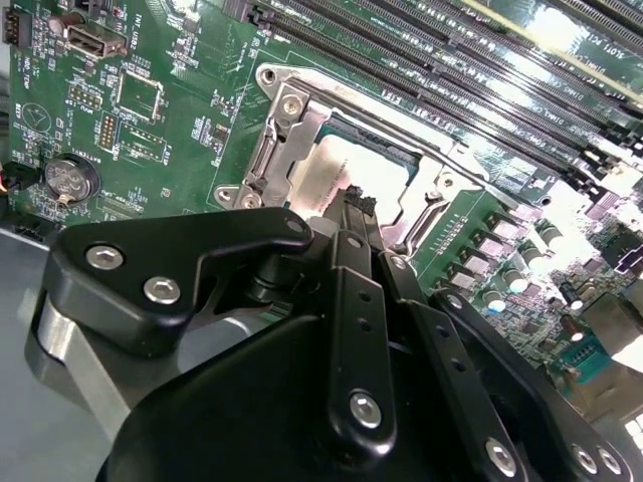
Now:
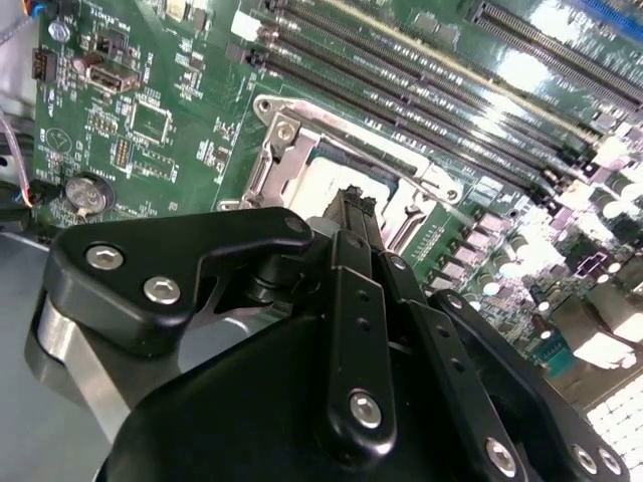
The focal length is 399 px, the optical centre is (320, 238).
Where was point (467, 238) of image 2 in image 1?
[494, 229]
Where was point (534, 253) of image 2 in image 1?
[567, 246]
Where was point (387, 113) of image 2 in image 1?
[408, 84]
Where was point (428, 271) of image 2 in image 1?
[448, 266]
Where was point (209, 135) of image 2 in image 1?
[206, 110]
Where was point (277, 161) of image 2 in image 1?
[282, 139]
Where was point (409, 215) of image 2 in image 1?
[429, 202]
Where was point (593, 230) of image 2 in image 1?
[634, 220]
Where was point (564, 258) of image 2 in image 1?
[599, 252]
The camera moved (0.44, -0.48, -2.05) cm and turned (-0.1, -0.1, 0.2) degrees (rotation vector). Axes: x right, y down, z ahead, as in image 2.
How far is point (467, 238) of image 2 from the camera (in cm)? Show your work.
Match in image 1: (494, 229)
Lens distortion: small
Corrected for the turn = (494, 229) rotated by (0.1, 0.1, -0.2) degrees = (495, 228)
Shift in x = 495 - 467 = 28 px
Pixels from centre = 495 - 320 = 175 px
Depth = (focal length * move right - pixels from centre * move ahead) / shift = (399 * 0.44 - 175 * (-2.05)) / 28 = (175.56 - (-358.75)) / 28 = 534.31 / 28 = 19.1 cm
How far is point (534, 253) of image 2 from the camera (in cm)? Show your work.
Match in image 1: (567, 246)
Lens distortion: small
Corrected for the turn = (567, 246) rotated by (0.1, 0.1, -0.2) degrees = (568, 244)
Shift in x = 568 - 534 = 34 px
Pixels from centre = 568 - 320 = 248 px
Depth = (focal length * move right - pixels from centre * move ahead) / shift = (399 * 0.44 - 248 * (-2.05)) / 34 = (175.56 - (-508.4)) / 34 = 683.96 / 34 = 20.1 cm
